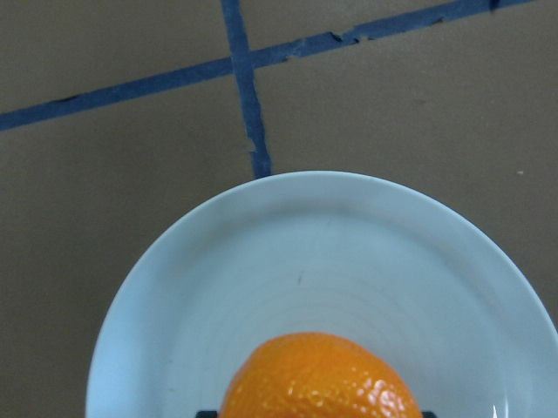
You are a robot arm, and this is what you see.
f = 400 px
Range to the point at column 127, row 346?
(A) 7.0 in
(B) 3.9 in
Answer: (A) 7.0 in
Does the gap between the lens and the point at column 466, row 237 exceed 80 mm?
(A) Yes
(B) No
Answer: (A) Yes
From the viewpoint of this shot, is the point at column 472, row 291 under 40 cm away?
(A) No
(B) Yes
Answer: (B) Yes
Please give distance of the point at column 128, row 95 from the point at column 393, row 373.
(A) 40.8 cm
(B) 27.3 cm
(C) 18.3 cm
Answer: (C) 18.3 cm
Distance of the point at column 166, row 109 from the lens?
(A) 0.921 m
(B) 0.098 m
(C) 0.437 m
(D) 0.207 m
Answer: (D) 0.207 m
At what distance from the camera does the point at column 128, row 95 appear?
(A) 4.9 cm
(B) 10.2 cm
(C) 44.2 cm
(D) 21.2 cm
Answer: (D) 21.2 cm
